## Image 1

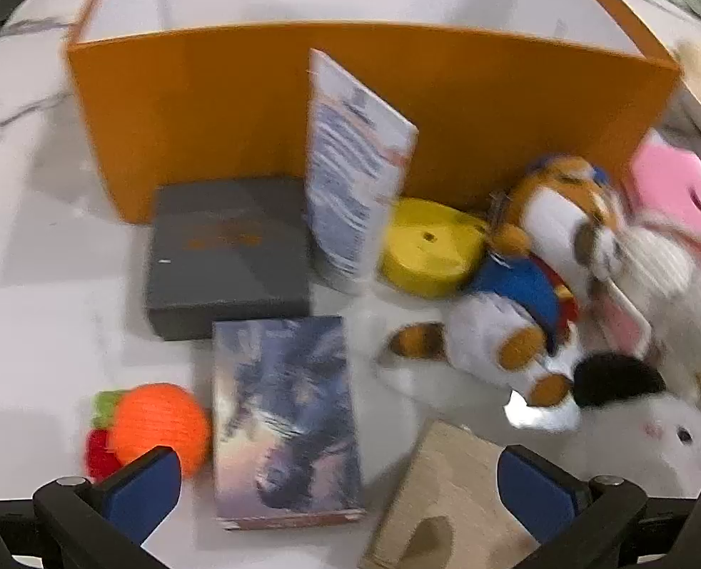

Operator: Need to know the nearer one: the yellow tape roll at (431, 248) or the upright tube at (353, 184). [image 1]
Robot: upright tube
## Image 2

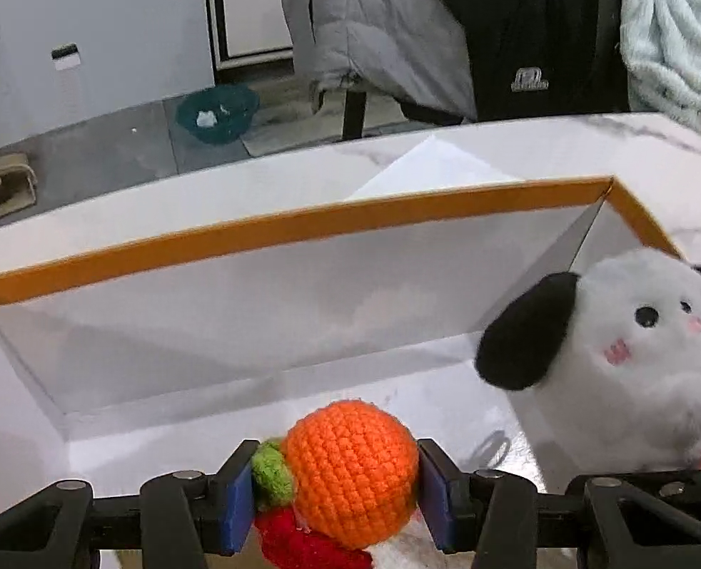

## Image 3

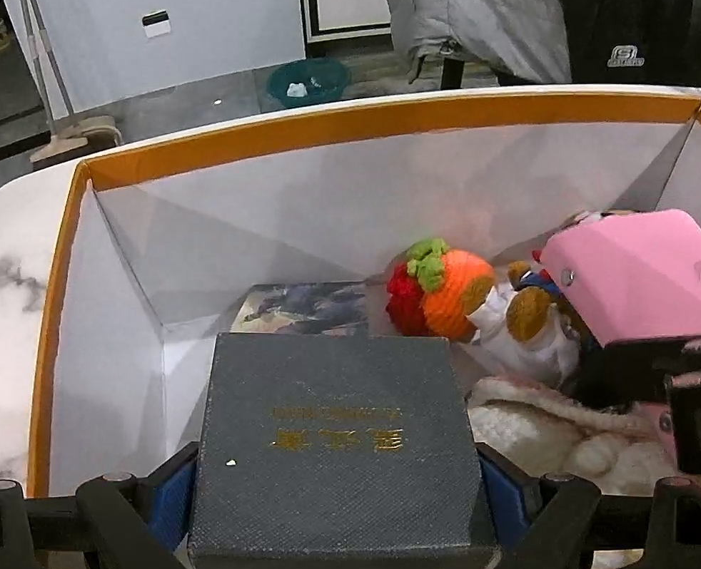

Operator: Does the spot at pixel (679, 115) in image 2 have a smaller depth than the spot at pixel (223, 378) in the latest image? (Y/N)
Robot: N
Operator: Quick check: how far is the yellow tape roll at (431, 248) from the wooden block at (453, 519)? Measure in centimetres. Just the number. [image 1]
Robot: 12.6
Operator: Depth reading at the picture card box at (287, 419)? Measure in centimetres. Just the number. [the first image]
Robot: 19.9
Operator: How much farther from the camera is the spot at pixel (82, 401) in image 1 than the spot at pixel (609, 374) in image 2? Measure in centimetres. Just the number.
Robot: 8.4
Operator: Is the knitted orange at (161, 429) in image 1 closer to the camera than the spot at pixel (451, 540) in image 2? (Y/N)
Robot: N
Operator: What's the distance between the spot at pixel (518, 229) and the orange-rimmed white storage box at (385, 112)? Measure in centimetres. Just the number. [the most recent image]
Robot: 10.1
